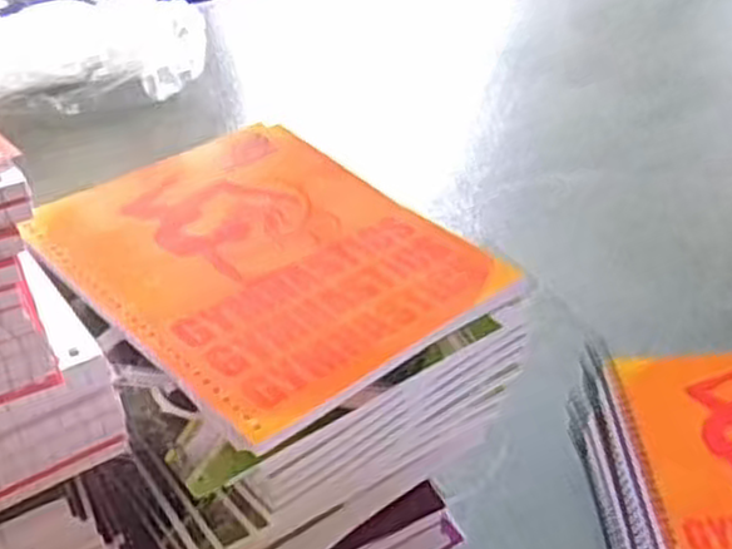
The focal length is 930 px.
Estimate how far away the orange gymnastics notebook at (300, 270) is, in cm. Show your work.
Opposite edges: (22, 229), (521, 280)
True size ≈ 23.0 cm
Size in pixels = sqrt((521 - 22)^2 + (280 - 229)^2) = 502 px
Distance = focal length * true size / size in pixels = 930 * 23.0 / 502 = 42.6 cm
